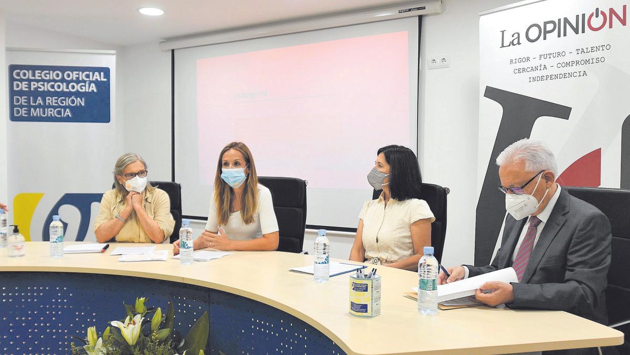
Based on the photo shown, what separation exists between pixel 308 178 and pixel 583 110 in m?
2.42

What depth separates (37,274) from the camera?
2281 mm

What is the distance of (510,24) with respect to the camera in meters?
3.17

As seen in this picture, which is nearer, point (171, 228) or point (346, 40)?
point (171, 228)

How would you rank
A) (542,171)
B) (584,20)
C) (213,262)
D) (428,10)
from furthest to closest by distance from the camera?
(428,10) > (584,20) > (213,262) > (542,171)

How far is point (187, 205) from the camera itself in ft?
17.3

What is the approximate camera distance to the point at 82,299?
2258mm

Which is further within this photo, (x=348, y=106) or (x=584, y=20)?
(x=348, y=106)

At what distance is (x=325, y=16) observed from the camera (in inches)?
171

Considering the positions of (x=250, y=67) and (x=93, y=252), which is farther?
(x=250, y=67)

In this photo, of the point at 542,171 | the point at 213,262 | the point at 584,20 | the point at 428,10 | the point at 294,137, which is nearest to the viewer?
the point at 542,171

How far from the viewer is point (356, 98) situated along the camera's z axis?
4273 mm

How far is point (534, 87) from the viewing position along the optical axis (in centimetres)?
311

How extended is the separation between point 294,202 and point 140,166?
96 centimetres

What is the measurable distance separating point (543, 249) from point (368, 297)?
68 cm

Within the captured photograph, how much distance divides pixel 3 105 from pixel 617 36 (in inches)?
190

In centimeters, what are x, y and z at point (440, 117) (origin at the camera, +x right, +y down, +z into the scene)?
(103, -49, 394)

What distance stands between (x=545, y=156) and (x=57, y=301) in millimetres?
2234

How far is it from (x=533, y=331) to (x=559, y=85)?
216cm

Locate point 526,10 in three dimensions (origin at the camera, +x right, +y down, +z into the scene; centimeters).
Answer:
(137, -108, 309)

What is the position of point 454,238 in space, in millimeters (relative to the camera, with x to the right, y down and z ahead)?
(1141, 499, 3918)

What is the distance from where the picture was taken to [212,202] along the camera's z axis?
2.75 meters

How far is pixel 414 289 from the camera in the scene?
171cm
